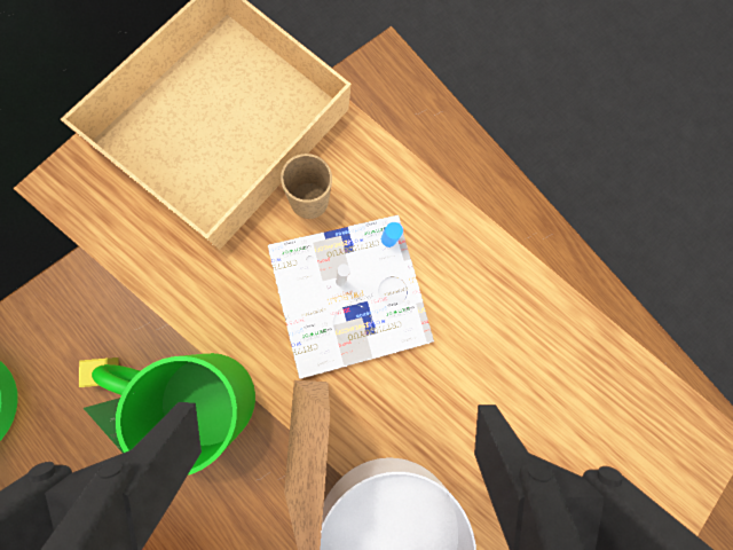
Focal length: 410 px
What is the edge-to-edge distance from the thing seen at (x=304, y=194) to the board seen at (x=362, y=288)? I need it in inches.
Roughly 0.7 inches

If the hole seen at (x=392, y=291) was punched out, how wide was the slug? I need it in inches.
Roughly 1.1 inches

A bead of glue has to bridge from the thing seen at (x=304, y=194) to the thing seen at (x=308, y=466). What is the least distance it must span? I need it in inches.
Roughly 5.6 inches

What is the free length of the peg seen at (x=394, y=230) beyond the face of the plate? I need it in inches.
Roughly 1.2 inches

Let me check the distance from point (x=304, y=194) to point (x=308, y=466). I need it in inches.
Roughly 9.3 inches

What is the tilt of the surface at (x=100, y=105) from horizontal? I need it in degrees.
Roughly 90 degrees

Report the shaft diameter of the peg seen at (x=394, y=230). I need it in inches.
Roughly 0.6 inches

